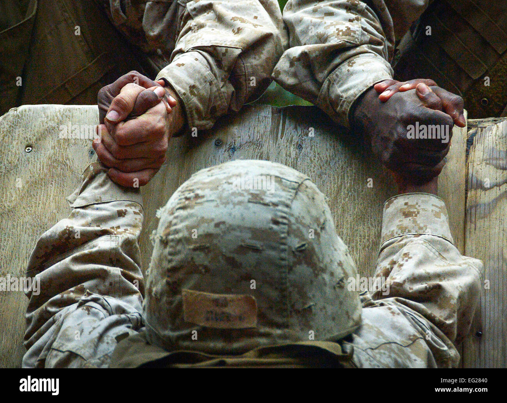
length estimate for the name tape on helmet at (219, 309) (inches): 3.2
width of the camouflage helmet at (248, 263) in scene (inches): 8.8
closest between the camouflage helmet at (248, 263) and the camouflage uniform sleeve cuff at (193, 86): camouflage helmet
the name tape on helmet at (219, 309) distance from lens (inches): 36.2
